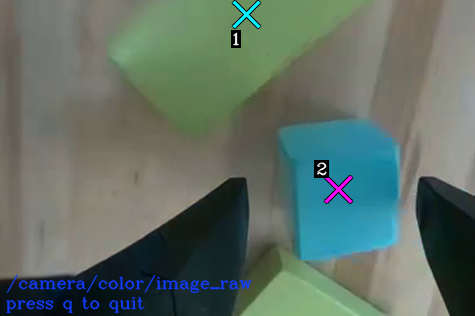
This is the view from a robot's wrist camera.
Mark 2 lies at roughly 104 mm from the camera.
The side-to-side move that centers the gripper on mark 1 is 22 mm to the left.
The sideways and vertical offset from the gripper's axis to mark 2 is 0 mm to the left and 4 mm up.
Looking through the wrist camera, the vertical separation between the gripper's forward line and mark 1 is 46 mm up.
